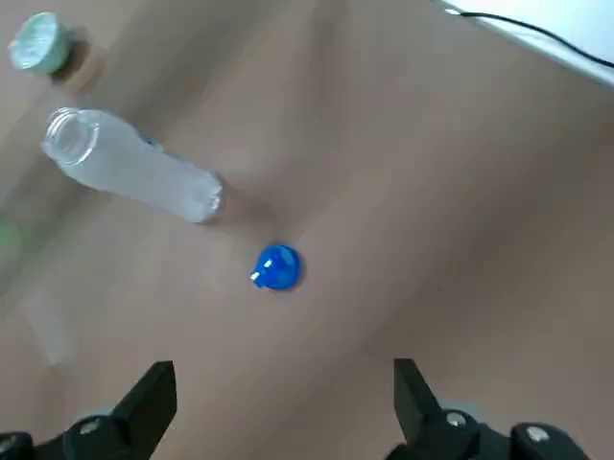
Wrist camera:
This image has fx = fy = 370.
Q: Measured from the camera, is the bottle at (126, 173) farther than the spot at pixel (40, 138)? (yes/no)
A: No
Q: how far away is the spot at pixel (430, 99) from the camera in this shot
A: Close to 49.6cm.
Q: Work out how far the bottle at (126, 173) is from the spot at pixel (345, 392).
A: roughly 37.6cm
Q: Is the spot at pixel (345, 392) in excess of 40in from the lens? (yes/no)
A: No
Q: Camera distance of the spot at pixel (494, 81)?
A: 47.0cm or so.
